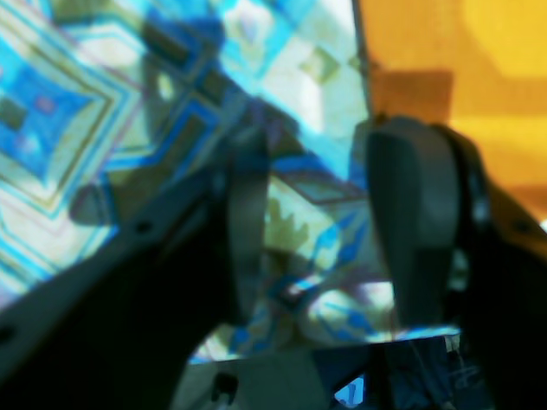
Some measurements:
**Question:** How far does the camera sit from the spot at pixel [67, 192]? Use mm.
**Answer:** About 140 millimetres

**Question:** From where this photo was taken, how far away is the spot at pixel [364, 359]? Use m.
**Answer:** About 1.01 metres

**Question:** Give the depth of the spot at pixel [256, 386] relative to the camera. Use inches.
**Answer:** About 43 inches

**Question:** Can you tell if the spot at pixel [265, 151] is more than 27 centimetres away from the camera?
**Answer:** No

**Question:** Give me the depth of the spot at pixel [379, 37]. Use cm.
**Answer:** About 11 centimetres

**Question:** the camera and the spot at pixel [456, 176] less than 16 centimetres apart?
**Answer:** Yes

